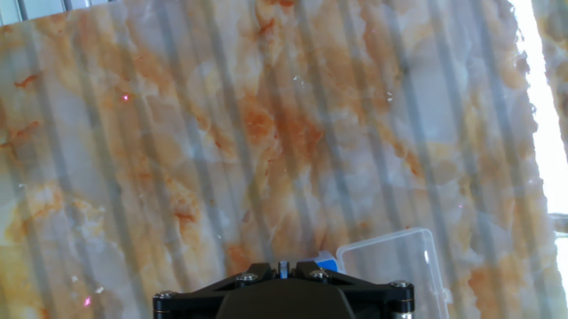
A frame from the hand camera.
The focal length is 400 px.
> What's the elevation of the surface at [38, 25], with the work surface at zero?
around 0.0 inches
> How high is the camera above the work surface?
around 14.5 inches
